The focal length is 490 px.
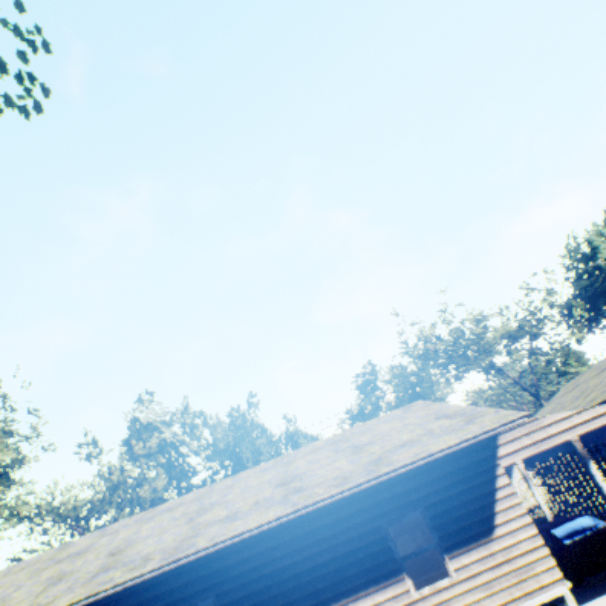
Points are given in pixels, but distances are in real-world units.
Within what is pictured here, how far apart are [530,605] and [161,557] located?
777cm

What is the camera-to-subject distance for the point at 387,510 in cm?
1084

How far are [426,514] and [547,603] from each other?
2.95 metres

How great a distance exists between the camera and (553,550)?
14141mm

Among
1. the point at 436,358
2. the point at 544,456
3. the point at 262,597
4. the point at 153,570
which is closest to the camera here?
the point at 153,570

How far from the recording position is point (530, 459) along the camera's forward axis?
20187mm

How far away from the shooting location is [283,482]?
1237 centimetres

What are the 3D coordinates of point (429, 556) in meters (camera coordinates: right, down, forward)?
(5.10, 10.36, 19.13)

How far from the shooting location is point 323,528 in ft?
35.0

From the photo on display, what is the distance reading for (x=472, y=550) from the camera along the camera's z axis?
1043 centimetres

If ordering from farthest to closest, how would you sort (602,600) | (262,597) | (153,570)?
(602,600) > (262,597) > (153,570)

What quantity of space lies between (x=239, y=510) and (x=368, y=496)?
10.1ft

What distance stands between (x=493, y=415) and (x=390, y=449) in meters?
2.49

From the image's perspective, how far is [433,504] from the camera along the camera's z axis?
10.9 m

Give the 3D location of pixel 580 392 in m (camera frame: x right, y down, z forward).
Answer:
(13.23, 4.46, 23.68)

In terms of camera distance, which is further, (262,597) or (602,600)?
(602,600)

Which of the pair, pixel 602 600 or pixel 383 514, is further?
pixel 602 600

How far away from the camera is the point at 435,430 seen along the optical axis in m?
12.0

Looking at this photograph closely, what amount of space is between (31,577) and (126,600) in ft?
13.5

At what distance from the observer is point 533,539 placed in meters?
10.5

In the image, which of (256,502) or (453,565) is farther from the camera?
(256,502)

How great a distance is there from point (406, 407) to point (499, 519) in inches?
244

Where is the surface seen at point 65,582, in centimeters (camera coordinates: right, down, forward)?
(-552, 652, 1052)
